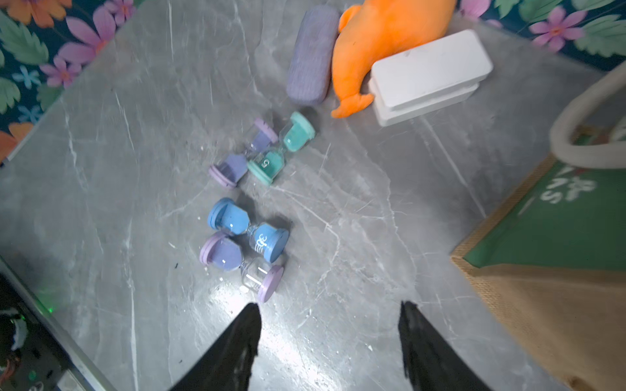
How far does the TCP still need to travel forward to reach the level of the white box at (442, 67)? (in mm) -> 256 millimetres
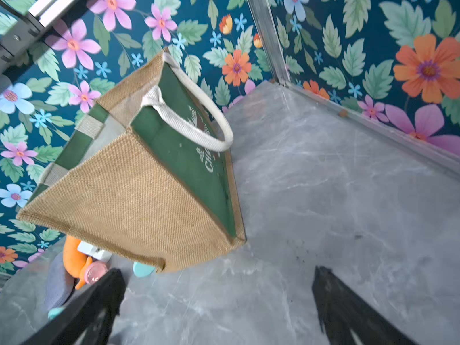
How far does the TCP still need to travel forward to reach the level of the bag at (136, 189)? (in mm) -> 102 millimetres
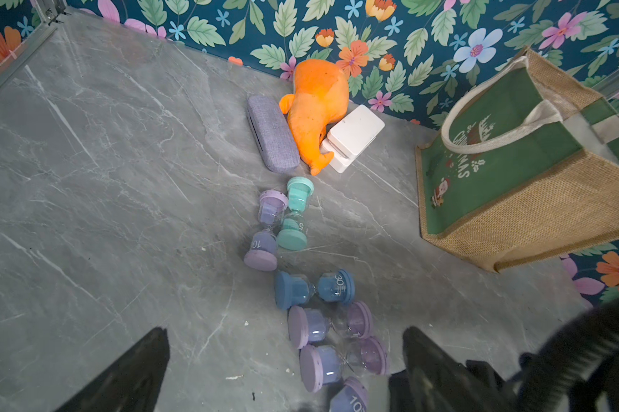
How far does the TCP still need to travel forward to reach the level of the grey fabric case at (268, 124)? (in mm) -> 358 millimetres
